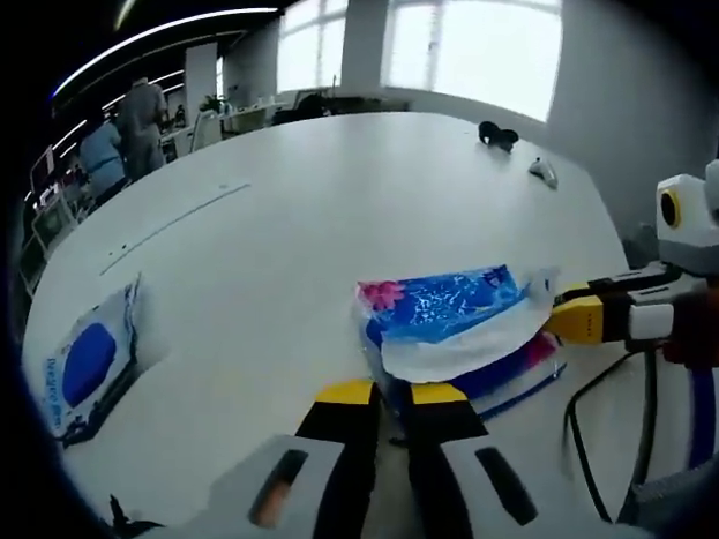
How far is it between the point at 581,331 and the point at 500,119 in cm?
222.2

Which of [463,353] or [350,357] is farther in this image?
[350,357]

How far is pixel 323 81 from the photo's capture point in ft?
8.618

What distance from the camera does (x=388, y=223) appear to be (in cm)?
25.9

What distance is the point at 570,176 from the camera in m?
0.602

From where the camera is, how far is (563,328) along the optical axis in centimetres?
11.2

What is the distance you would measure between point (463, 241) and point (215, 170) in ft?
1.671

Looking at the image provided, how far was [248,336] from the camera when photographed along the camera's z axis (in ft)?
0.505

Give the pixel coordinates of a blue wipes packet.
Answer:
[89, 366]

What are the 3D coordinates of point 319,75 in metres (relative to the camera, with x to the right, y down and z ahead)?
(-0.647, -2.720, 2.614)

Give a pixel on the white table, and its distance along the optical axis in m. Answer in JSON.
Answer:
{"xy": [302, 222], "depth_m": 0.260}

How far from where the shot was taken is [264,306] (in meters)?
0.174

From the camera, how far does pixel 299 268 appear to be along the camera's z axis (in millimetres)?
205

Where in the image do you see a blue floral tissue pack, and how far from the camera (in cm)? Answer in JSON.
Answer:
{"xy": [452, 314], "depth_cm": 13.9}

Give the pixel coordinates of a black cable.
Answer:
[578, 435]

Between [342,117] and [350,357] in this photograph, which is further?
[342,117]

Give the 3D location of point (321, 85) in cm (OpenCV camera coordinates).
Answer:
(-60.3, -256.1, 269.4)

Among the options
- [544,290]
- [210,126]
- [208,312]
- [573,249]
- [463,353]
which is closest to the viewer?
[463,353]

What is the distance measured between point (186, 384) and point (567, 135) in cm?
231.1

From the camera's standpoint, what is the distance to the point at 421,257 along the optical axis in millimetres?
216

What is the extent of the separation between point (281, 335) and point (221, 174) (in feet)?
1.350
